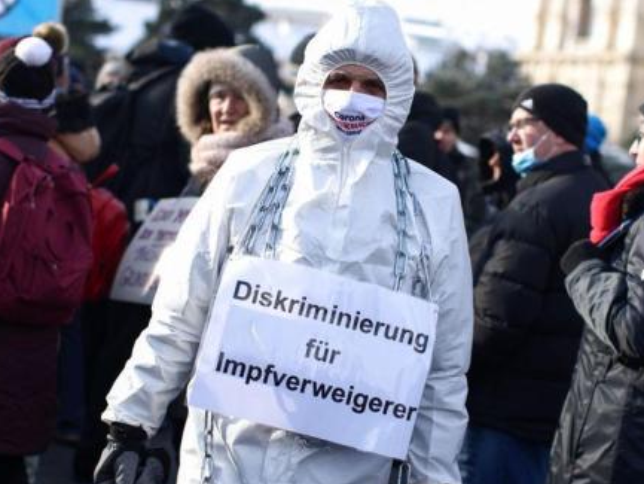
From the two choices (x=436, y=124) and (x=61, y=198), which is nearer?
(x=61, y=198)

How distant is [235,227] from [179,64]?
3.60 metres

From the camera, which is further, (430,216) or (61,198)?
(61,198)

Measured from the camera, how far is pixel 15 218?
4.21m

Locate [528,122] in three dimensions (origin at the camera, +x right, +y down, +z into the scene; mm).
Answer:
(875, -504, 4951)

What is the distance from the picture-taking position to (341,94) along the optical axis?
9.81 feet

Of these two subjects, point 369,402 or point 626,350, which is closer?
point 369,402

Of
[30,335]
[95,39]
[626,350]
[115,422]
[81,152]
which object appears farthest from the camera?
[95,39]

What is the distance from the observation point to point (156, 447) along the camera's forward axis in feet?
9.93

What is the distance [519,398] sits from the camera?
15.1ft

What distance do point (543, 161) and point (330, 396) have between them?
7.49ft

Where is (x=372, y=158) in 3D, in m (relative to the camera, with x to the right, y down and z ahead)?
(0.13, -0.21, 3.02)

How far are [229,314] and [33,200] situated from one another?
1677 mm

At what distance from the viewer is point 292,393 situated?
9.39 feet

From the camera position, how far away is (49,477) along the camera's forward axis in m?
6.18

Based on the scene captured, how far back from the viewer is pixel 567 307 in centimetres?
457

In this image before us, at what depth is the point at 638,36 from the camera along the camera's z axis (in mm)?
53142

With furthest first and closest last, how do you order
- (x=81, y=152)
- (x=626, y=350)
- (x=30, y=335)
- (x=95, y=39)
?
(x=95, y=39), (x=81, y=152), (x=30, y=335), (x=626, y=350)

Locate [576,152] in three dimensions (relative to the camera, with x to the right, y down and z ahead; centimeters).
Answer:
(106, -37, 485)

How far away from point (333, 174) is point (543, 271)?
1714mm

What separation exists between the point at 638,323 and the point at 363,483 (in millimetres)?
1094

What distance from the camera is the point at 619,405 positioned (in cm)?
370

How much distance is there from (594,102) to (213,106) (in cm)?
5198
